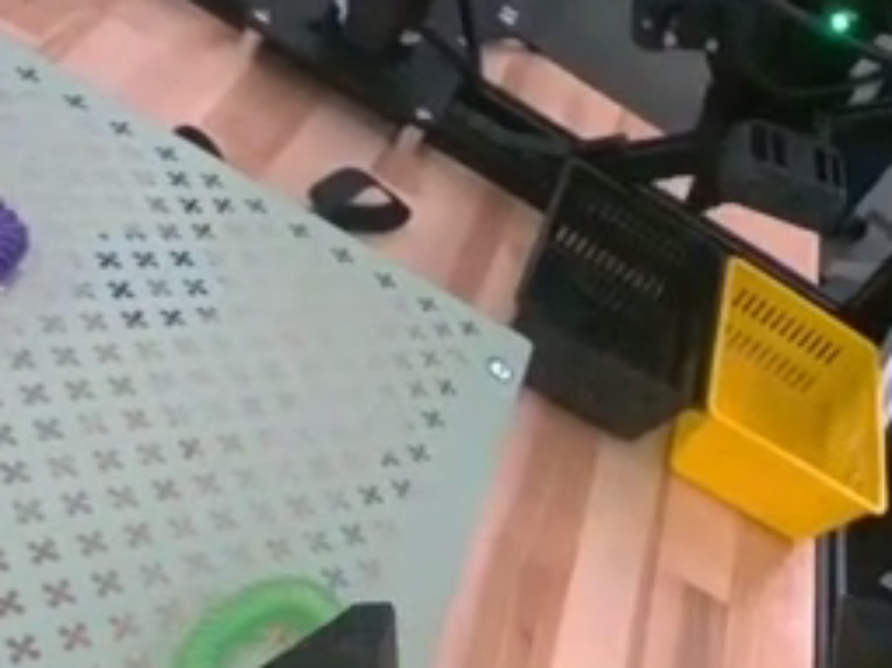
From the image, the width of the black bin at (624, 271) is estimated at 11.3 centimetres.
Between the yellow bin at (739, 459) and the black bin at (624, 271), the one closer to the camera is the yellow bin.
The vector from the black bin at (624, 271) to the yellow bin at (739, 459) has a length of 16.9 centimetres.
